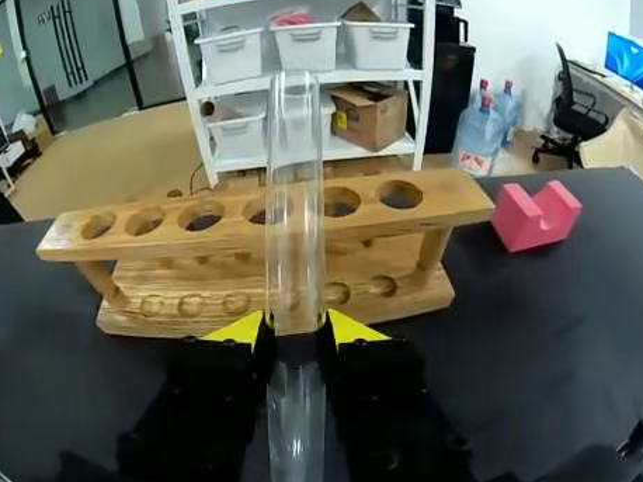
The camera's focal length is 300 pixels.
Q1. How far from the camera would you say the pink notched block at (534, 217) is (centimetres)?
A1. ~18.4 centimetres

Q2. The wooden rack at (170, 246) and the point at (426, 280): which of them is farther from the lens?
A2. the point at (426, 280)

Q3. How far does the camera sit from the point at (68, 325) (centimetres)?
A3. ~16.4 centimetres

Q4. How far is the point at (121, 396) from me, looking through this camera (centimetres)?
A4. ~13.5 centimetres

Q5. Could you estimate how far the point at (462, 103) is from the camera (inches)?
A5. ~58.2 inches

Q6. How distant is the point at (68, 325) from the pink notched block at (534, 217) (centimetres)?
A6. ~37.0 centimetres

